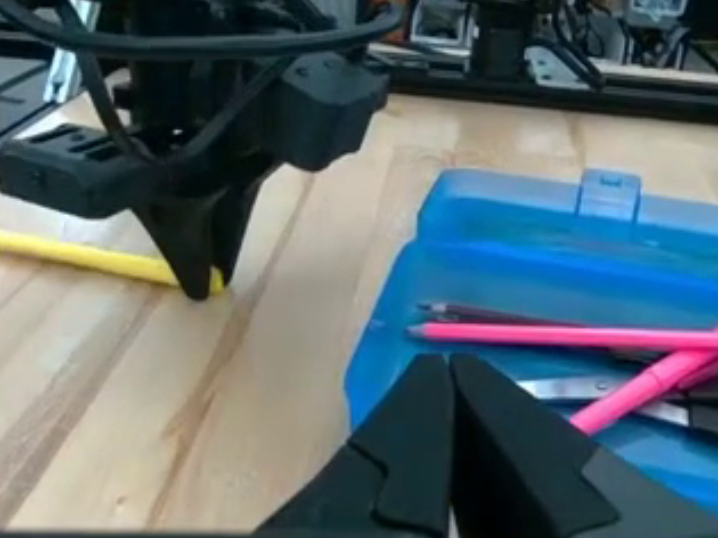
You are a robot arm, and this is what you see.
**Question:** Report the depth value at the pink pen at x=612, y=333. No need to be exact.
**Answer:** ~32 centimetres.

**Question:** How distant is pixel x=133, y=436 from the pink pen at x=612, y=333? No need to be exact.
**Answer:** ~20 centimetres.

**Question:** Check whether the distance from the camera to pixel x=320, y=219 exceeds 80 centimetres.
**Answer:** No.

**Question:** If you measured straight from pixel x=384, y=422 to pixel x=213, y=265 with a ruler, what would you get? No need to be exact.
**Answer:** ~29 centimetres.

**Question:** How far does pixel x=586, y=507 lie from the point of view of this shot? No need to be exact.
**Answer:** ~6 centimetres.

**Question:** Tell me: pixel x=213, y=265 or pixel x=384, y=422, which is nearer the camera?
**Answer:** Pixel x=384, y=422.

